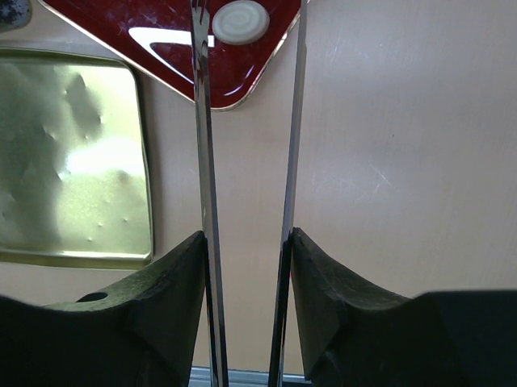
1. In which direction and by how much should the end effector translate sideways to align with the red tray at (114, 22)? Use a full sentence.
I need to move sideways to line up with the red tray at (114, 22), and the move is 9.5 centimeters to the left.
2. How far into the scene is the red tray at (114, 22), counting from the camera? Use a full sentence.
The distance between the camera and the red tray at (114, 22) comes out to 21.9 centimeters.
